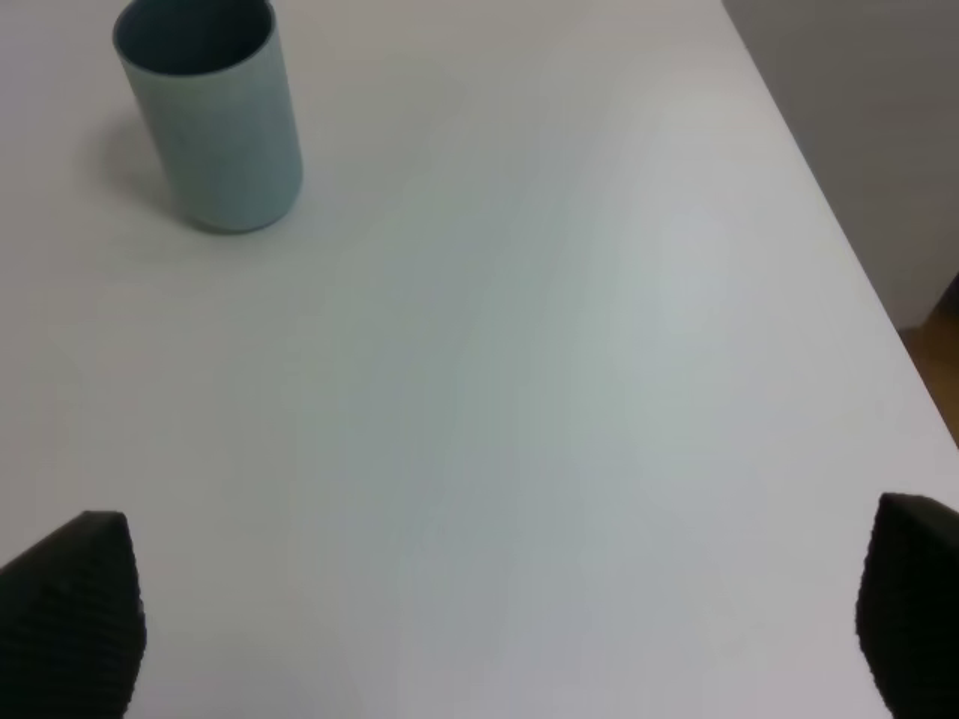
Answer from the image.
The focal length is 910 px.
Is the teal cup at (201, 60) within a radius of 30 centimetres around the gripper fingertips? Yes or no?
no
